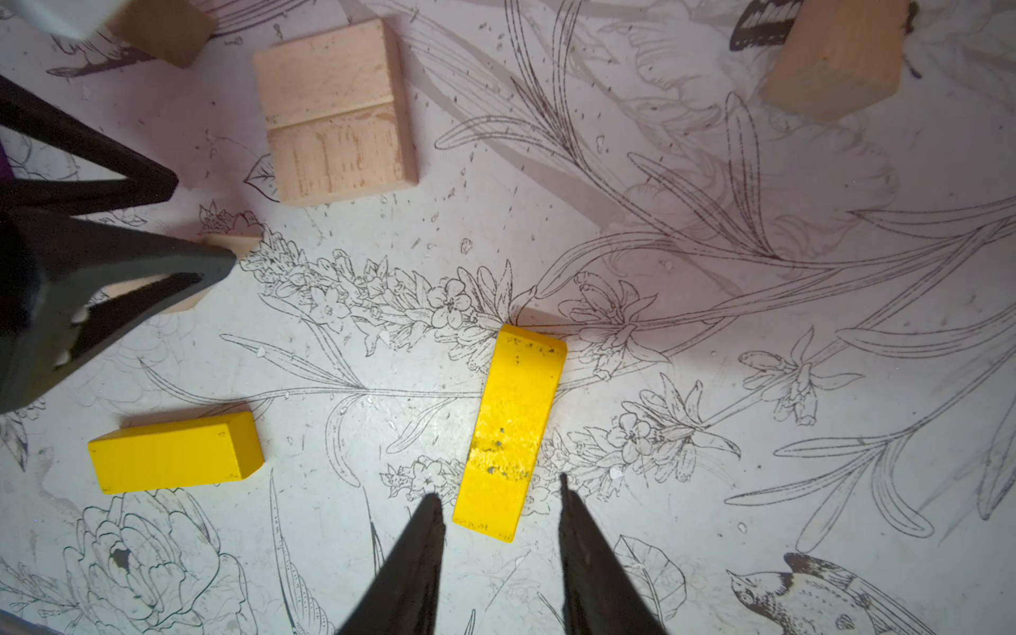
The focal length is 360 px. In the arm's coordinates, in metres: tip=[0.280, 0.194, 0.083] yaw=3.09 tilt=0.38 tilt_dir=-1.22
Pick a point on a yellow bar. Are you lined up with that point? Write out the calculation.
Yellow bar: pixel (510, 428)
Where the gripper would land: (524, 419)
Error right in the image ≈ -0.006 m
Error up in the image ≈ -0.004 m
Image right, in the arm's axes = (cos(yaw), sin(yaw)) = (cos(3.09), sin(3.09)) = (-0.999, 0.052)
Image up, in the arm's axes = (-sin(yaw), cos(yaw)) = (-0.052, -0.999)
Move = error right × image right + error up × image up = -0.006 × (-0.999, 0.052) + (-0.004) × (-0.052, -0.999) = (0.006, 0.004) m
Goal = tip + move = (0.280, 0.194) + (0.006, 0.004) = (0.286, 0.198) m
Length of the move = √(0.006² + 0.004²) = 0.007 m
Lined up (within 0.02 m)? 0.007 < 0.02, so yes
